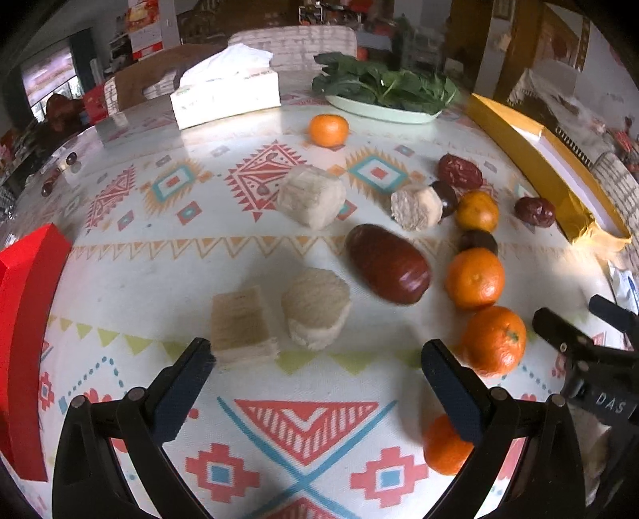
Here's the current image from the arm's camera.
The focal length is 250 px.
camera range to the spot at [403, 415] (cm):
9.4
closer to viewer the spot at [163, 350] vs the spot at [213, 132]:
spot at [163, 350]
camera range to the spot at [290, 83] (cm):
34.0
depth reading for the spot at [209, 126] (cm):
24.4
the spot at [212, 396] z-depth (cm):
9.8
estimated depth of the spot at [181, 156] (cm):
20.8
